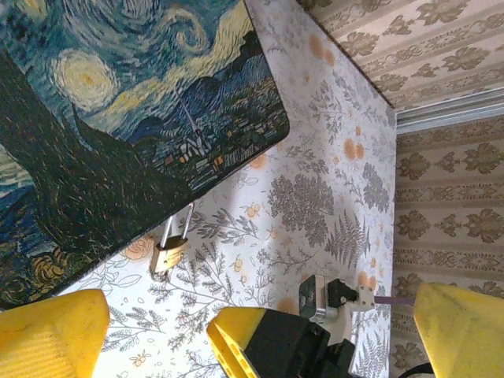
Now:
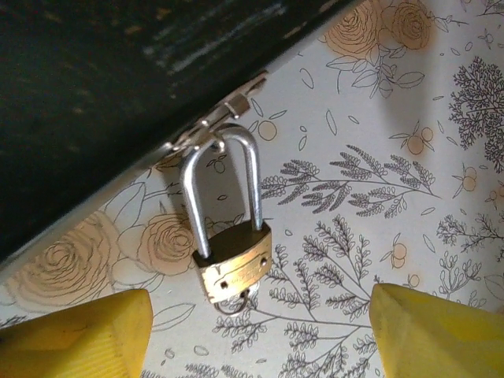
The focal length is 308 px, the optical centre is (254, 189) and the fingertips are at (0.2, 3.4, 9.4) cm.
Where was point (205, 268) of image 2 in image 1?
[161, 251]
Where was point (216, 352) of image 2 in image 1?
[147, 302]
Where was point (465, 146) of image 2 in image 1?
[273, 216]
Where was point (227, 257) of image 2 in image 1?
[170, 248]
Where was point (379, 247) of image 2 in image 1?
[229, 260]
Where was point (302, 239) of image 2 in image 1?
[195, 250]
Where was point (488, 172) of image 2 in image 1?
[282, 230]
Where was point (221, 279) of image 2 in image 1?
[165, 259]
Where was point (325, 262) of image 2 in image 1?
[204, 263]
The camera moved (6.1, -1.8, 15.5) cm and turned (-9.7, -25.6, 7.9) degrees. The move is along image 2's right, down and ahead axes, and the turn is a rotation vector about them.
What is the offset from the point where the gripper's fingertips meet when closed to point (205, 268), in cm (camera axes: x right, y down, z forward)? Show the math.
Same point in image 1: (161, 251)
Lens distortion: small
Without the rotation = (161, 251) rotated by (9.7, 25.6, -7.9) degrees = (307, 199)
Parallax in x = 307 - 205 = 102 px
Pixels from centre = 307 - 254 = 53 px
Depth = (focal length * move right - pixels from centre * move ahead) / parallax = (308 * 6.1 - 53 * 15.5) / 102 = (1878.8 - 821.5) / 102 = 1057.3 / 102 = 10.4 cm
Right of the camera = (x - centre x) * depth / focal length = (205 - 254) * 10.4 / 308 = -1.7 cm
Down from the camera = (y - centre y) * depth / focal length = (268 - 189) * 10.4 / 308 = 2.7 cm
From the fingertips = (right, down, depth) - fingertips = (-1.7, 2.7, 10.4) - (0.2, 3.4, 9.4) = (-1.9, -0.7, 1.0) cm
If I closed now, would that point be between the fingertips? maybe
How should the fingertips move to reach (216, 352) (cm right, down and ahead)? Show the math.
Same point in image 1: (147, 302)
Lens distortion: small
Without the rotation = (147, 302) rotated by (9.7, 25.6, -7.9) degrees = (302, 245)
Parallax in y = 245 - 352 = -107 px
Pixels from centre = 245 - 189 = 56 px
Depth = (focal length * move down - pixels from centre * move ahead) / parallax = (308 * (-1.8) - 56 * 15.5) / (-107) = (-554.4 - 868) / (-107) = -1422.4 / (-107) = 13.3 cm
Right of the camera = (x - centre x) * depth / focal length = (216 - 254) * 13.3 / 308 = -1.6 cm
Down from the camera = (y - centre y) * depth / focal length = (352 - 189) * 13.3 / 308 = 7.0 cm
From the fingertips = (right, down, depth) - fingertips = (-1.6, 7.0, 13.3) - (0.2, 3.4, 9.4) = (-1.8, 3.6, 3.9) cm
If I closed now, would that point be between the fingertips? no
